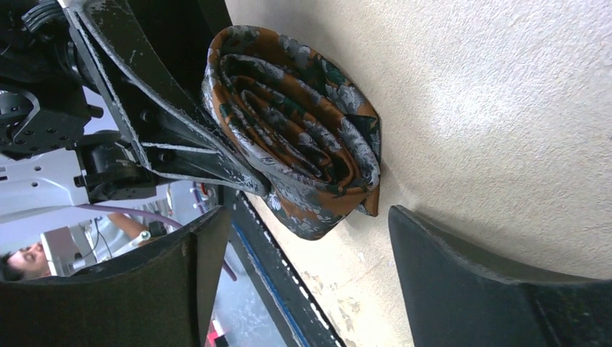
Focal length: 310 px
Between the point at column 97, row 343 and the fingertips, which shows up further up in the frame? The fingertips
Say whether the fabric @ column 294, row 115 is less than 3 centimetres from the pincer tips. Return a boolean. False
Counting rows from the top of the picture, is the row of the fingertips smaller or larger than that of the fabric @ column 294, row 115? Larger
